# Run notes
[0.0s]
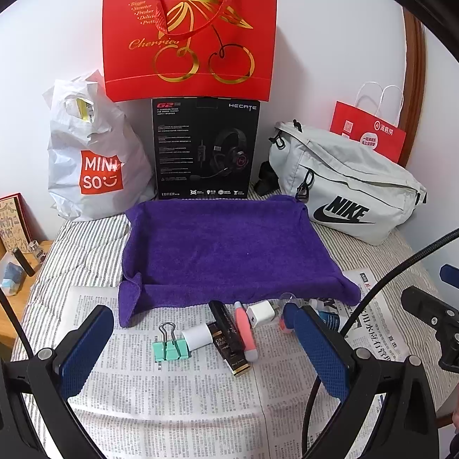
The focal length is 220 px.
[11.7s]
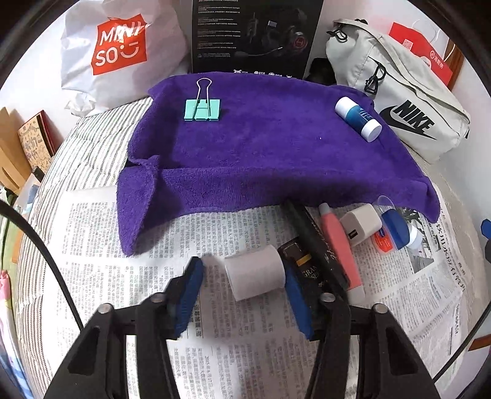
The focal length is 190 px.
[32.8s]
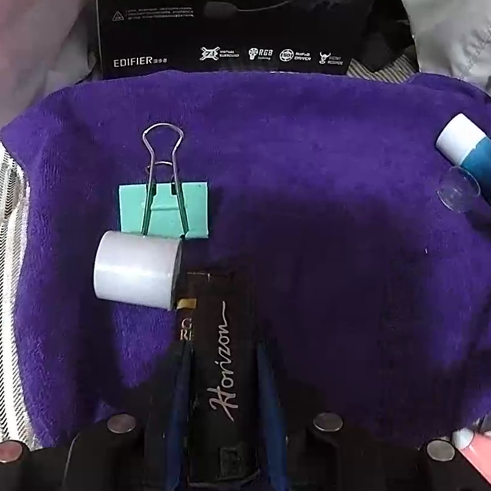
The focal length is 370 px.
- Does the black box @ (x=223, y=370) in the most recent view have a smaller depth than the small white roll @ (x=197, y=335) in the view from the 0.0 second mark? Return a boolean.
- true
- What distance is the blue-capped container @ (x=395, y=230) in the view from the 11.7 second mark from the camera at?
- 11.8 centimetres
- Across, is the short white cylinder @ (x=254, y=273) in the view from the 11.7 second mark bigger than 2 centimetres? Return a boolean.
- true
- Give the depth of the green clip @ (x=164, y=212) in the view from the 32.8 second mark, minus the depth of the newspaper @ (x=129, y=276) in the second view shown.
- 5.5 centimetres
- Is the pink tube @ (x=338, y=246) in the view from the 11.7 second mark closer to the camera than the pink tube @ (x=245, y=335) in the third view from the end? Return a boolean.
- true
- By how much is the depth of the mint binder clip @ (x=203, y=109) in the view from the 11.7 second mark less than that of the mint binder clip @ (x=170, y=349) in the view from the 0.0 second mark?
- 4.4 centimetres
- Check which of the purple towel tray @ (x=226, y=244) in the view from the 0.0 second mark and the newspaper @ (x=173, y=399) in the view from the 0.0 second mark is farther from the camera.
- the purple towel tray
